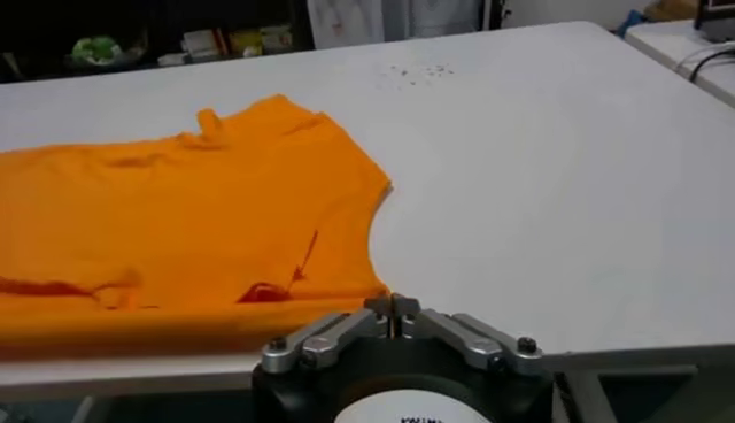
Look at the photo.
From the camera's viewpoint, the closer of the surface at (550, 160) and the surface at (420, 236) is the surface at (420, 236).
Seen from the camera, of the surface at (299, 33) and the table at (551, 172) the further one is the surface at (299, 33).
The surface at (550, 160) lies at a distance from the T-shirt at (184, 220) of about 35.1cm.
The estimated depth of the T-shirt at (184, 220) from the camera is 35.1cm.
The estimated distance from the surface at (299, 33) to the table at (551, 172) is 172.8cm.
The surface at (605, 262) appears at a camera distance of 26.8cm.
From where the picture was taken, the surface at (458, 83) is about 51.9cm away.
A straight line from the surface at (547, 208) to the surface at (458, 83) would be 27.0cm long.
